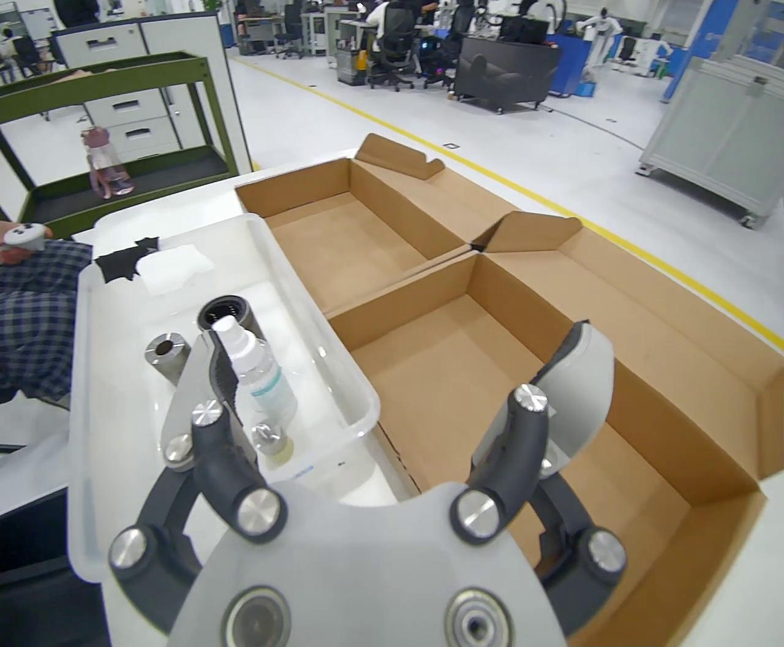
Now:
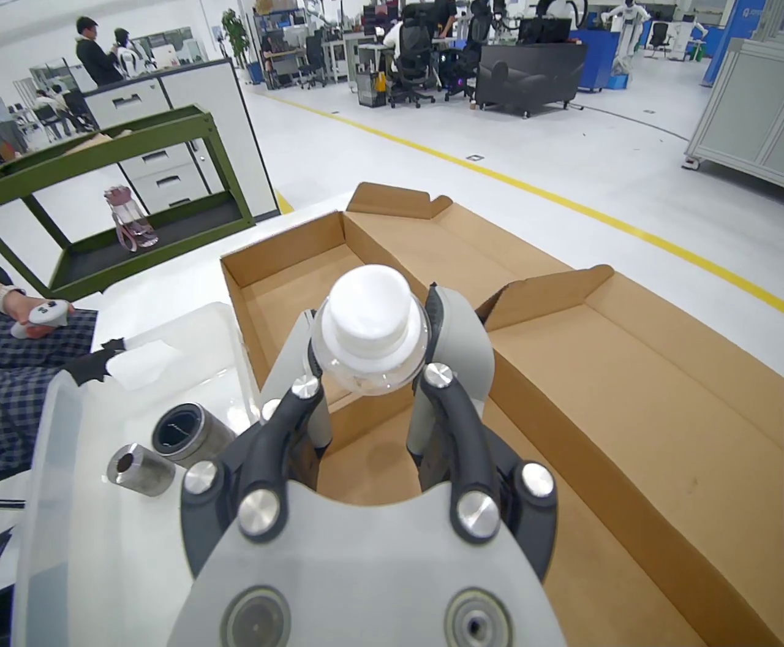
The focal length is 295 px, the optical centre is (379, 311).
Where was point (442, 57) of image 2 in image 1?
[423, 44]
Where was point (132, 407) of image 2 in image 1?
[152, 315]
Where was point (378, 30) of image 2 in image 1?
[360, 8]
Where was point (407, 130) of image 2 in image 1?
[385, 112]
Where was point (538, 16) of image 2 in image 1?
[519, 16]
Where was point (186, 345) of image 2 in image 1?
[214, 255]
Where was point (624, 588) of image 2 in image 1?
[597, 438]
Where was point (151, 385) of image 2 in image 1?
[174, 293]
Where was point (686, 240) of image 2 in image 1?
[634, 236]
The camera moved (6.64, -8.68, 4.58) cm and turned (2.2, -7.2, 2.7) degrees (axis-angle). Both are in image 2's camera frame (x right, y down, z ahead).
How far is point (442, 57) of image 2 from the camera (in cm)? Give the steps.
In image 1: (423, 44)
Lens distortion: too large to triangulate
Depth ≈ 360.3 cm
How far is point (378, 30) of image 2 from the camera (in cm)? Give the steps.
In image 1: (360, 8)
Lens distortion: too large to triangulate
Depth ≈ 348.6 cm
